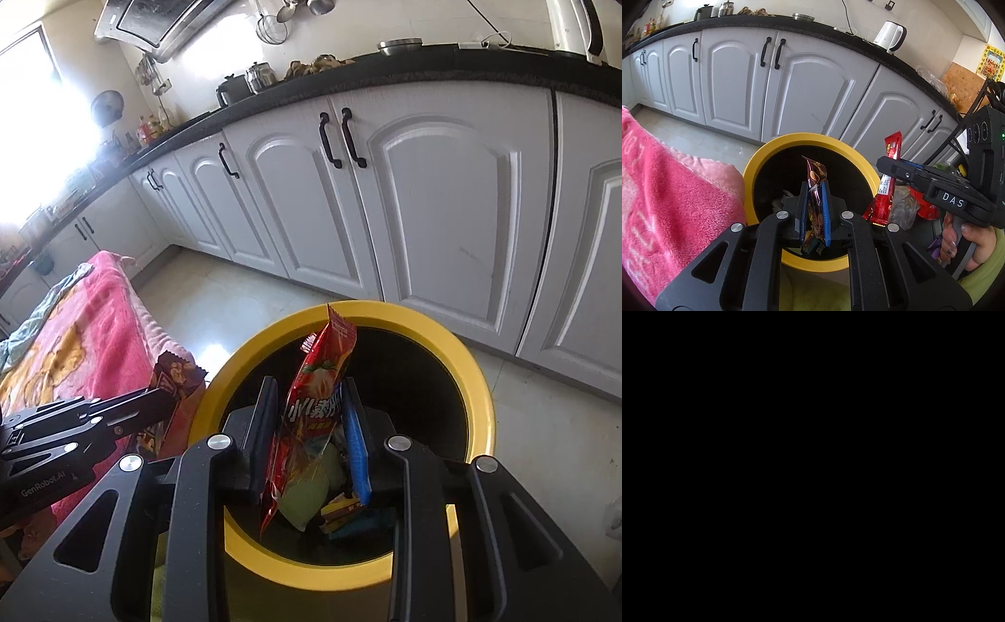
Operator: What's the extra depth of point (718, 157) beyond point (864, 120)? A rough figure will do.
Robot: 14 cm, approximately.
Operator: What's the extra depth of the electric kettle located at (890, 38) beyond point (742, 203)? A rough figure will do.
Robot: 42 cm, approximately.
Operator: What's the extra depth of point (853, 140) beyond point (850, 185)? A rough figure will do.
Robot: 38 cm, approximately.
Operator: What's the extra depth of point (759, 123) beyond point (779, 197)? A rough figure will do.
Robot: 31 cm, approximately.
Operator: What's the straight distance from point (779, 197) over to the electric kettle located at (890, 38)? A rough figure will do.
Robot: Roughly 99 cm in a straight line.
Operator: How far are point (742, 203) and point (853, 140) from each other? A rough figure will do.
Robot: approx 64 cm
